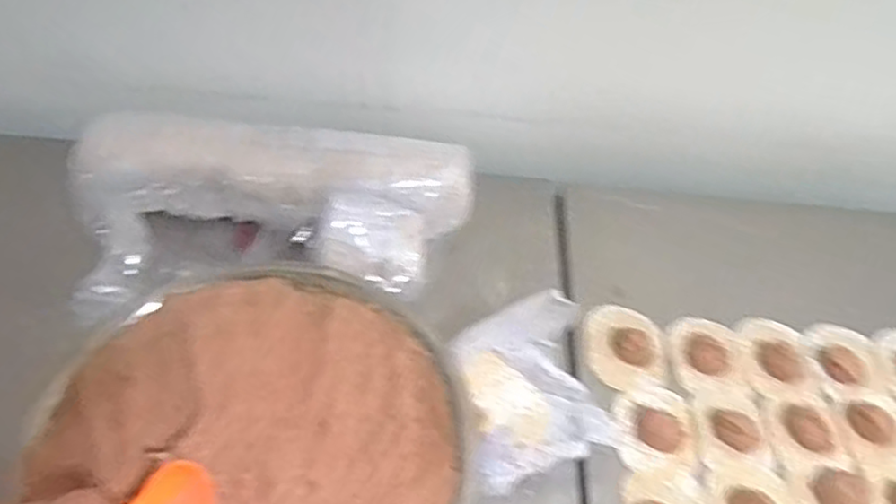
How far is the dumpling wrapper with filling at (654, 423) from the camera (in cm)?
60.2
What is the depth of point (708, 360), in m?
0.643
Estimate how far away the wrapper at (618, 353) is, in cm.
64.3
